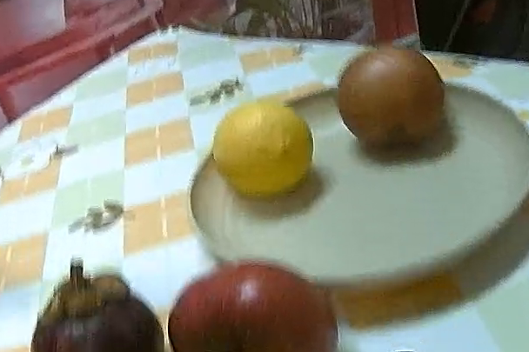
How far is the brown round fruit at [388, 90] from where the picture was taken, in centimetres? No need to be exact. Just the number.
37
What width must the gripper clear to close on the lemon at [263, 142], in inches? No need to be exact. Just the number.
2
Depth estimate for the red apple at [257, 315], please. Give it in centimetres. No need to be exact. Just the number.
23
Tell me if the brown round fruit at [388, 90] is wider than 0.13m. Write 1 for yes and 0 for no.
0
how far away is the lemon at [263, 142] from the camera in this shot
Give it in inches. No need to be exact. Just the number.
14
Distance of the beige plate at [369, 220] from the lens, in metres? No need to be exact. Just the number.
0.34
